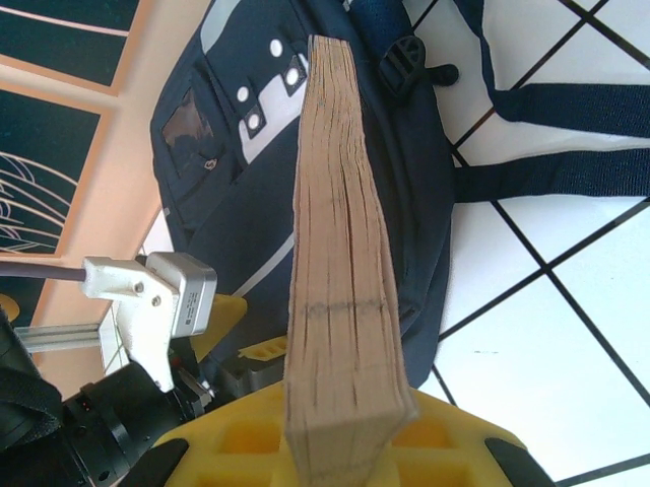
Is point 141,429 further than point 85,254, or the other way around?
point 85,254

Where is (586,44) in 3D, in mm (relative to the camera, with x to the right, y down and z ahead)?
(145, -113, 220)

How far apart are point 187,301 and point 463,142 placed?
0.667 feet

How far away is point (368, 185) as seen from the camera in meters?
0.078

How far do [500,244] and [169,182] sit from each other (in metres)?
0.371

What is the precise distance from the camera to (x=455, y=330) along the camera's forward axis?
26.8 cm

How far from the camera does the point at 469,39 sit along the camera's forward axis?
270 millimetres

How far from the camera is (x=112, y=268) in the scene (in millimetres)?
220

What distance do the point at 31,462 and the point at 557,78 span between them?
34.6 cm

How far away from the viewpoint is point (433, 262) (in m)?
0.235

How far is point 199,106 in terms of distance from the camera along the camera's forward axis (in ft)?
1.377

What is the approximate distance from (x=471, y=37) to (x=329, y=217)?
25.9 centimetres

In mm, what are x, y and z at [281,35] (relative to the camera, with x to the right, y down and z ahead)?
(-35, -176, 329)

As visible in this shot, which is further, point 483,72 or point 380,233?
point 483,72

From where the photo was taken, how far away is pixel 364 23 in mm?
282

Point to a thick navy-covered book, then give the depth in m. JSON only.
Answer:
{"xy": [340, 254], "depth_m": 0.068}

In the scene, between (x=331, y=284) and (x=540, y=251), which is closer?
(x=331, y=284)

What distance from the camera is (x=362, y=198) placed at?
7.6 centimetres
